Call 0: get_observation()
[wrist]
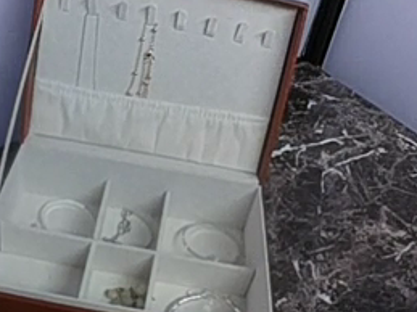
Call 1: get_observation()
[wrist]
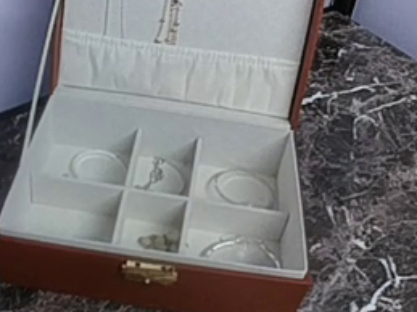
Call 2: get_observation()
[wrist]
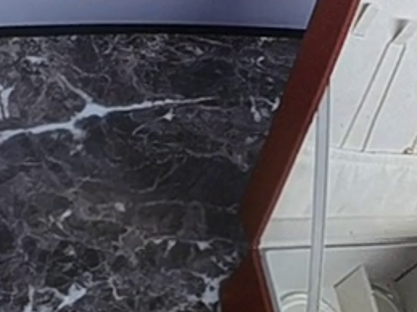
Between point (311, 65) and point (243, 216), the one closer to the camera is point (311, 65).
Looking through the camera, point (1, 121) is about 37.2 cm away.
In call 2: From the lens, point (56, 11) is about 45.8 cm away.
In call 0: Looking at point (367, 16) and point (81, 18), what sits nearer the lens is point (81, 18).
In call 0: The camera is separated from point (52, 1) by 45.8 cm.
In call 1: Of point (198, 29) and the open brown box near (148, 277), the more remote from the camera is point (198, 29).
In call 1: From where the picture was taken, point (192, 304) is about 40.2 cm away.
